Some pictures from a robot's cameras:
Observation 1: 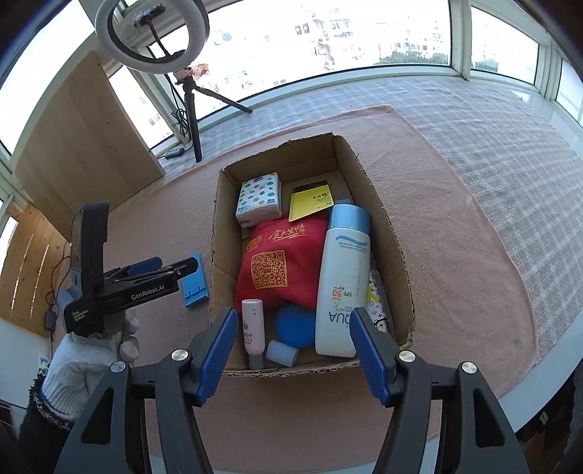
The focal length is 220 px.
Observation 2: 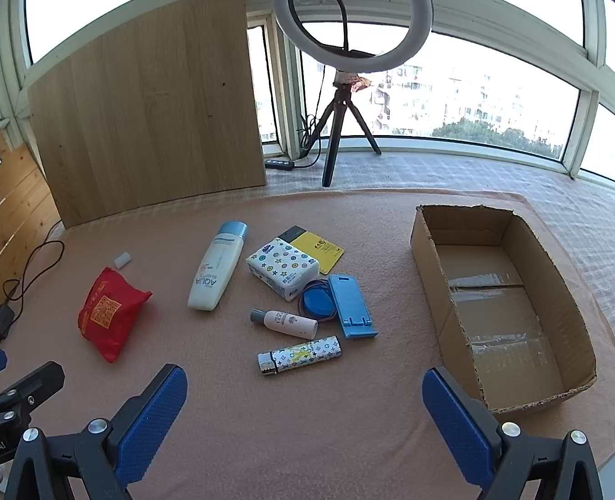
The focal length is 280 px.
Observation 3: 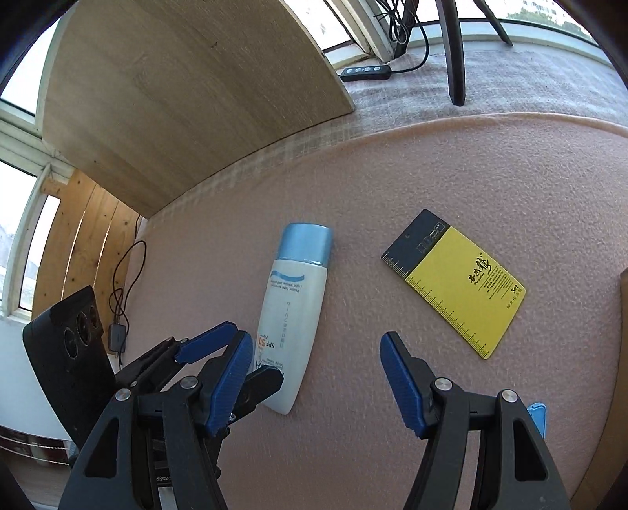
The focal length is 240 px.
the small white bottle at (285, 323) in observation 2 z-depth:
276mm
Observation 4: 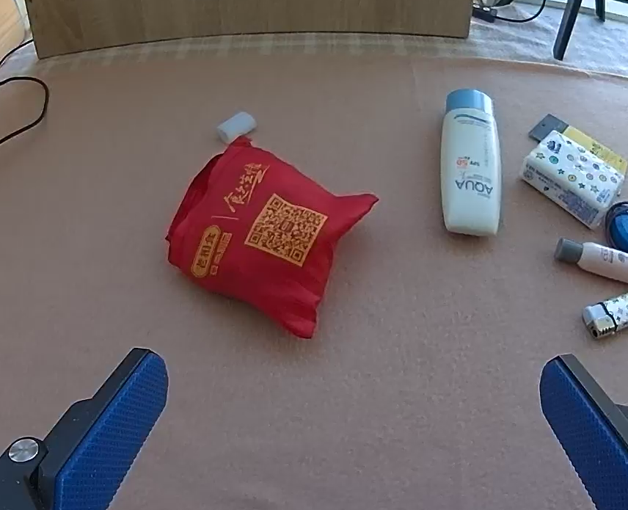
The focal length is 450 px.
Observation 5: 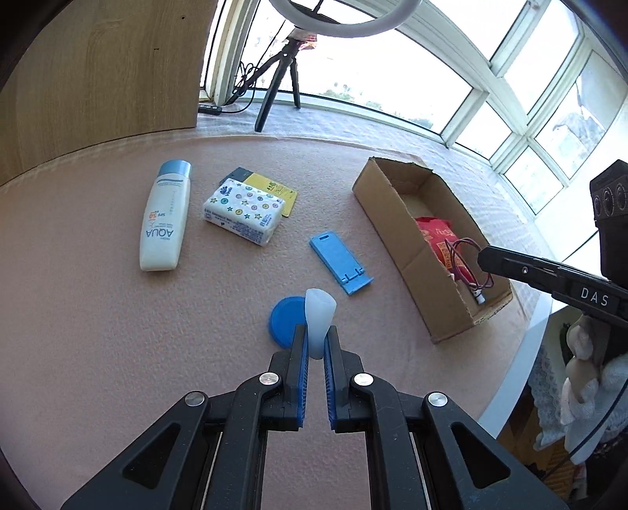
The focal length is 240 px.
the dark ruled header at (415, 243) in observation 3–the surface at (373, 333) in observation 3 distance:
66mm
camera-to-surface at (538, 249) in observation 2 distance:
274mm
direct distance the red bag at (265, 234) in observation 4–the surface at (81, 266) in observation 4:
153mm
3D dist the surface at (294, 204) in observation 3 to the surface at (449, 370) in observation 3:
189mm
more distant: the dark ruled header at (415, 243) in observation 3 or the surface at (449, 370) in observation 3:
The dark ruled header at (415, 243) in observation 3
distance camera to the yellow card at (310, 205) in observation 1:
241mm
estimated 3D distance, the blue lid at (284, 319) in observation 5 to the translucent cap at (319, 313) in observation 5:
92mm
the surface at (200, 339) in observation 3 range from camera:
179mm
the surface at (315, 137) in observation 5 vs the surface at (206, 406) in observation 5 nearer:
The surface at (206, 406) in observation 5
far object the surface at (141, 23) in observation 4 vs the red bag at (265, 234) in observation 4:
The surface at (141, 23) in observation 4
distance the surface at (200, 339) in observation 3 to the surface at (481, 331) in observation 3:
205mm
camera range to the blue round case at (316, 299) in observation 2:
299mm
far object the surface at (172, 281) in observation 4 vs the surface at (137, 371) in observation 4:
The surface at (172, 281) in observation 4
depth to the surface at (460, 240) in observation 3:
135mm
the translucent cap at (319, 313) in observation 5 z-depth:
113mm
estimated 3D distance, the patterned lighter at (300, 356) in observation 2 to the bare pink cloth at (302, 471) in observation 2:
110mm
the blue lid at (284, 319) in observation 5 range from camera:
198mm
